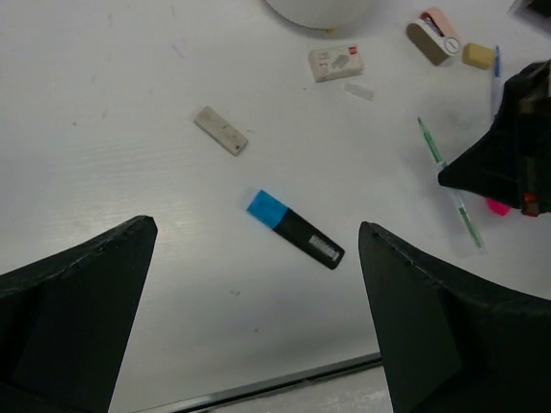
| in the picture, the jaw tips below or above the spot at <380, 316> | Above. |
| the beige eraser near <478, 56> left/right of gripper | Right. |
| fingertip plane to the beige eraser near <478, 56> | 32.2 centimetres. |
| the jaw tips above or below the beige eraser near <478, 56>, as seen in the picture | Below. |
